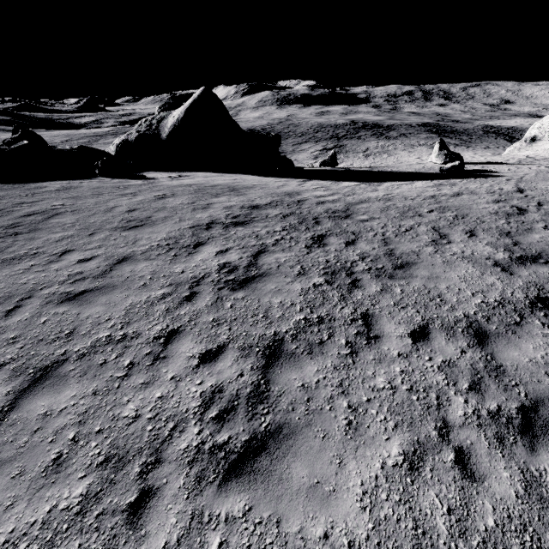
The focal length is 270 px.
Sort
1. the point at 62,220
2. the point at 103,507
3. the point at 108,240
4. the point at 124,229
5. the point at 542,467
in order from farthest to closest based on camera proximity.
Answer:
1. the point at 62,220
2. the point at 124,229
3. the point at 108,240
4. the point at 542,467
5. the point at 103,507

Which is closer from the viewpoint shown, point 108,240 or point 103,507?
point 103,507

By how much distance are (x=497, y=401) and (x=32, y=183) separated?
23.2 metres

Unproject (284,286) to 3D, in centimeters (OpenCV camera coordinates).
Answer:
(25, 32, 696)

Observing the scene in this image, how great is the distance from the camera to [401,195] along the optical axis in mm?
13117

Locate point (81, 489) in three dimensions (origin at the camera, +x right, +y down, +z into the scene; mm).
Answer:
(-2432, 2714, 3467)

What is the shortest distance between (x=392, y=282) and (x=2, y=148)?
2766 cm

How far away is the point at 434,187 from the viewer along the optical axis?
1421 cm

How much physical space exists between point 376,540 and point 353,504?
36cm

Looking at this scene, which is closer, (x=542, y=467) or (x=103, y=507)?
(x=103, y=507)

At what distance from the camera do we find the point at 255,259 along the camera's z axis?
8.16m

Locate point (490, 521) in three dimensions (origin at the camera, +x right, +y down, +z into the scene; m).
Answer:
(2.43, 2.78, 3.10)

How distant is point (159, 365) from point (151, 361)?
0.71 feet

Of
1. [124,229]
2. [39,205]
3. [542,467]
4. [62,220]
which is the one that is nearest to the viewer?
[542,467]

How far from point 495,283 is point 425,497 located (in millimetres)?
5679

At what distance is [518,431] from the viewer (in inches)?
154

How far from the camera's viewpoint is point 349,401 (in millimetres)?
4352

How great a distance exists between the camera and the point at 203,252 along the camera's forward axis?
861 cm

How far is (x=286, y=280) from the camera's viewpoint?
23.6 ft

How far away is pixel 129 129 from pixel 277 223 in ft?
251

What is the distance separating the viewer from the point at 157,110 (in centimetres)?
3991

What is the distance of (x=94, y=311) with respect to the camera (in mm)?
6328

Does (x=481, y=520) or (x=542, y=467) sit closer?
(x=481, y=520)
